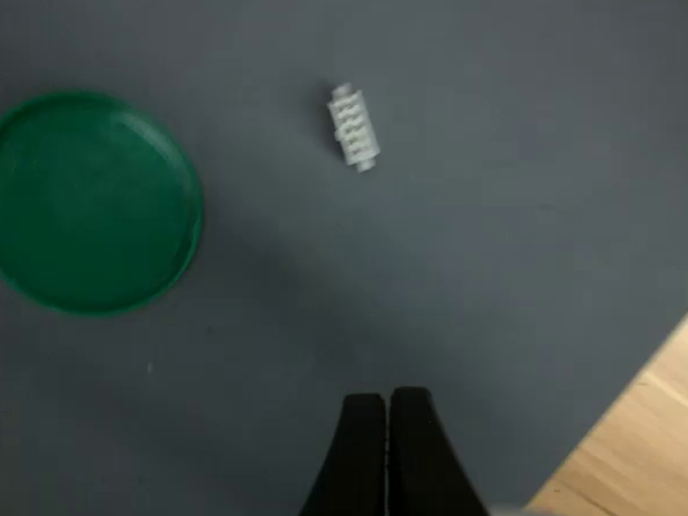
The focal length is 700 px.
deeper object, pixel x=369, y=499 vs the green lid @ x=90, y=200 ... The green lid @ x=90, y=200
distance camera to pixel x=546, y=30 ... 26.3 centimeters
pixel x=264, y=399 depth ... 28.4 centimeters
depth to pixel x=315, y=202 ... 27.1 centimeters
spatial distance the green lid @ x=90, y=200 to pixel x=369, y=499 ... 21.1 centimeters
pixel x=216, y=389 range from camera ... 28.3 centimeters
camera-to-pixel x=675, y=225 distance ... 27.7 centimeters
